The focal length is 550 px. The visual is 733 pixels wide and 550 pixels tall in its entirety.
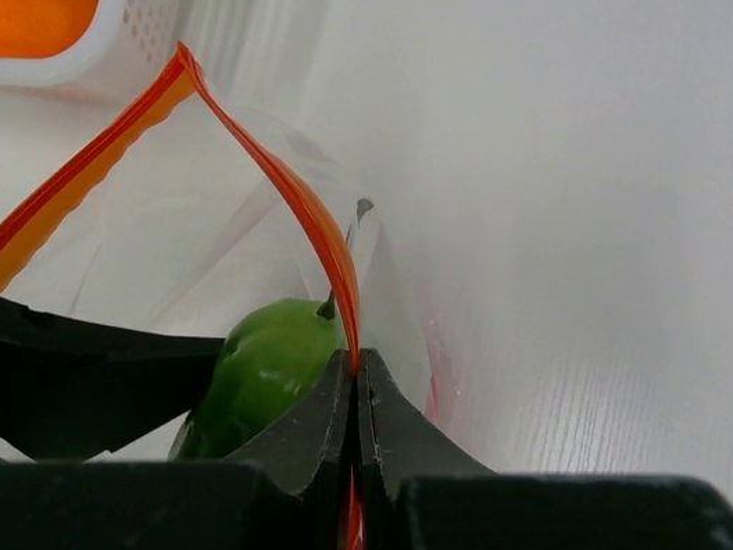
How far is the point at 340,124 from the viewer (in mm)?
342

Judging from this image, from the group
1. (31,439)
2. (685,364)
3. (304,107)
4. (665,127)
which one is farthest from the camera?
(304,107)

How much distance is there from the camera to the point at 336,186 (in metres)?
0.33

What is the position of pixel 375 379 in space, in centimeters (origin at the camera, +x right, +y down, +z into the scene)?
(0.2, 2.3, 11.8)

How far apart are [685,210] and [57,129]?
402 millimetres

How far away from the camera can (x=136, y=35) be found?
30.6cm

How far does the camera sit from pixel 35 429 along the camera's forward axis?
0.15m

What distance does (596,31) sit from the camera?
32.6 cm

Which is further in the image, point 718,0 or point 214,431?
point 718,0

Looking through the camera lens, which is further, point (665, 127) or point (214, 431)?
point (665, 127)

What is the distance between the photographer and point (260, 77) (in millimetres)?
357

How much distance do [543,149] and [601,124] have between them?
0.119 feet

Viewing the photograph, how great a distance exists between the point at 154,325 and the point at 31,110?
0.18 meters

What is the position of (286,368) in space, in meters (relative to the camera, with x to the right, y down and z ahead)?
(-0.022, 0.026, 0.151)

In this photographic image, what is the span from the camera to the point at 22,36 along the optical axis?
30.3cm

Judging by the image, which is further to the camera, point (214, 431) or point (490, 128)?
point (490, 128)

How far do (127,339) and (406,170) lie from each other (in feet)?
0.69

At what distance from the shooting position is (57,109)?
37.7 cm

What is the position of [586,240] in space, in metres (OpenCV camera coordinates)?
(0.124, -0.019, 0.305)

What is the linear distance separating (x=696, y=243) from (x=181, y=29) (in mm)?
351

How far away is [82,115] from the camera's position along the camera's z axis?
37.3 centimetres

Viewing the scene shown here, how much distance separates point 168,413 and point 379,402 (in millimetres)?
108

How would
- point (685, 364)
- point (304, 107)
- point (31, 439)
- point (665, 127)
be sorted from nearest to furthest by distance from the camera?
point (31, 439) < point (685, 364) < point (665, 127) < point (304, 107)
